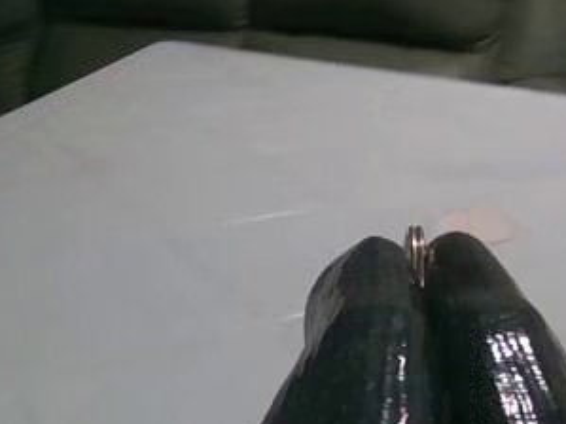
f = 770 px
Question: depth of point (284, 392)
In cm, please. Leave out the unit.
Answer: 7.4

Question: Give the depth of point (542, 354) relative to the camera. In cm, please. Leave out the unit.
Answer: 6.7

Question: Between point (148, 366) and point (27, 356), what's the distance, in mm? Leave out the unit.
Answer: 51

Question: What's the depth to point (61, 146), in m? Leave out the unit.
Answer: 0.551

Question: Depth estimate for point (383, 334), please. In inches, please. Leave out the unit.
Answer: 2.7

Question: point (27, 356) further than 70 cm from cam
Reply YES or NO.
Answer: NO

